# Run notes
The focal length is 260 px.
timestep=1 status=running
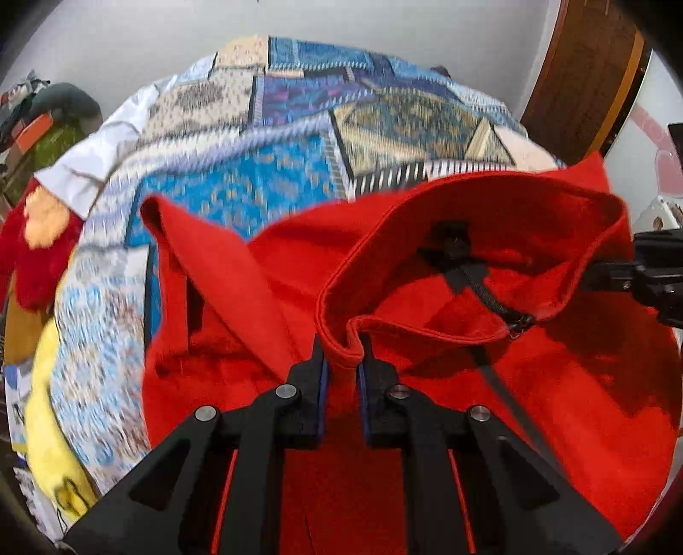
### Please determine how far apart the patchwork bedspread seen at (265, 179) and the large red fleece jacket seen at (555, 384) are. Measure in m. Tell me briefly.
Approximately 0.340 meters.

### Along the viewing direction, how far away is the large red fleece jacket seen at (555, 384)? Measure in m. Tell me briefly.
Estimated at 0.120 meters.

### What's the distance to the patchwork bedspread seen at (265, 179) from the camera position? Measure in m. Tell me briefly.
It's about 0.285 meters away.

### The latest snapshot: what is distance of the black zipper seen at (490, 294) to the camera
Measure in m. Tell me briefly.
Roughly 0.155 meters from the viewpoint.

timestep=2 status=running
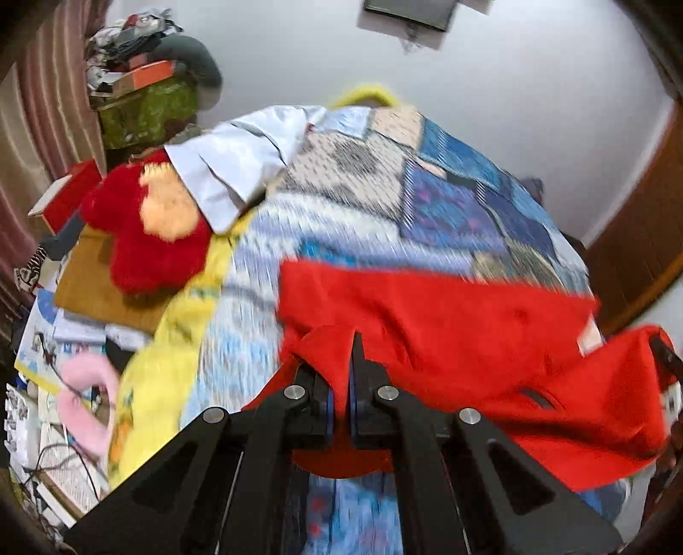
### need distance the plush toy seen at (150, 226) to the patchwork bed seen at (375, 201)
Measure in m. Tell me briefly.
Just about 0.382 meters.

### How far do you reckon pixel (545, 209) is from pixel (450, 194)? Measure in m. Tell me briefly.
Close to 1.620 meters.

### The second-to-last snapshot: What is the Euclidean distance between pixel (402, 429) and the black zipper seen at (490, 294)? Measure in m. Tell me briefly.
~0.129 meters

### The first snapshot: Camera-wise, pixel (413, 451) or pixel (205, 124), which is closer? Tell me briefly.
Pixel (413, 451) is closer.

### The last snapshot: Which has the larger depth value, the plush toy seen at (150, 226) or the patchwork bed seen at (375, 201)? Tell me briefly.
It would be the patchwork bed.

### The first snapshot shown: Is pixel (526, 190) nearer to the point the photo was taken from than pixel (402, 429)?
nope

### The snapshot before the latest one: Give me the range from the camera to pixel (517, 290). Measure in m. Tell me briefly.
That's 0.157 meters.

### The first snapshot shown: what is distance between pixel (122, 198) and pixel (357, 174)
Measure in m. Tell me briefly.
It comes to 0.305 meters.

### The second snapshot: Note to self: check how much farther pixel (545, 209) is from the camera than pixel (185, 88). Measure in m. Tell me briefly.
It's 0.556 meters farther away.

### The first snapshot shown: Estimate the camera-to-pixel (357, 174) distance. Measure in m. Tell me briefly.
I'd say 0.278 meters.

